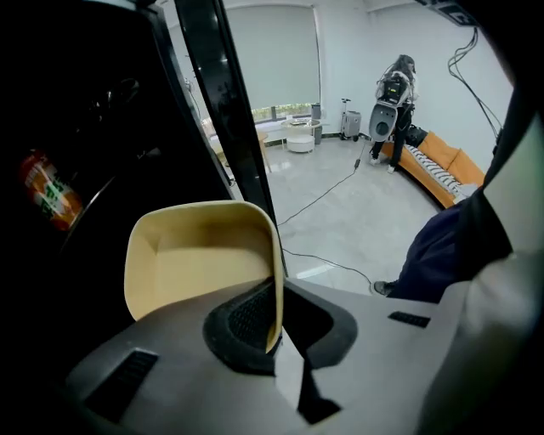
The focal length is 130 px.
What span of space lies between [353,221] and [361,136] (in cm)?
248.2

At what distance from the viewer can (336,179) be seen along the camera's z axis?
1373 millimetres

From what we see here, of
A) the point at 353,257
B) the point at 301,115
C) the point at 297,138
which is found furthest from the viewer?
the point at 301,115

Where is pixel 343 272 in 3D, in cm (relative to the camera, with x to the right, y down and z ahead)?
(47.6, 38.5, 76.0)

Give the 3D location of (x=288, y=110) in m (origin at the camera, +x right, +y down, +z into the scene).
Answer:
(0.283, -1.941, 1.957)

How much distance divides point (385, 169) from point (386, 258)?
141.6 centimetres

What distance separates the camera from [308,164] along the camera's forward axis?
64.82 inches

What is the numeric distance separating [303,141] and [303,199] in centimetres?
108.0

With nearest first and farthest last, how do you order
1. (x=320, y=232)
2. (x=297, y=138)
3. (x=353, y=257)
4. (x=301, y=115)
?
(x=353, y=257) < (x=320, y=232) < (x=297, y=138) < (x=301, y=115)

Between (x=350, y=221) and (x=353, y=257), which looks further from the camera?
(x=350, y=221)

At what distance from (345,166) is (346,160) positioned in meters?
0.213

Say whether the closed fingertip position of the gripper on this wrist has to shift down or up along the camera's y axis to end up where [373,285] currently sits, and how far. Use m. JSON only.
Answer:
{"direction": "down", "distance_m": 0.410}

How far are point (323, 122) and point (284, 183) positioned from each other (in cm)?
173.3

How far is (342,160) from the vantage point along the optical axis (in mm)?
1643

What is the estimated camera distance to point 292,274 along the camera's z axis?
0.808 metres

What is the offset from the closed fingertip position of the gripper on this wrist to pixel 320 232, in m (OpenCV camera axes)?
(0.371, 0.082, 0.869)

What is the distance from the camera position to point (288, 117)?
6.687ft

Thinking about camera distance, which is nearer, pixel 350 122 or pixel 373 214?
pixel 373 214

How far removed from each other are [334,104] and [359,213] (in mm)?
2214

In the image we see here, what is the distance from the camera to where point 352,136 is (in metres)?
2.062

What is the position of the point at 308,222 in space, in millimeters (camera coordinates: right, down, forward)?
(302, 57, 1057)

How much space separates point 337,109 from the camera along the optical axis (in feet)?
6.079

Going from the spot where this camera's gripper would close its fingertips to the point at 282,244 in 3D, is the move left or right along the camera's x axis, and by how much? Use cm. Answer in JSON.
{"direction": "right", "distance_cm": 6.4}

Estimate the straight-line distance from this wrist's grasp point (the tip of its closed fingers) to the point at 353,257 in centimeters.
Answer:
93.2

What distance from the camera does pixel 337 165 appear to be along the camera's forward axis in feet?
5.152

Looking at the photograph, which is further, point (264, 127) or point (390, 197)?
point (264, 127)

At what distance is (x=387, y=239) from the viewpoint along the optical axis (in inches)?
32.79
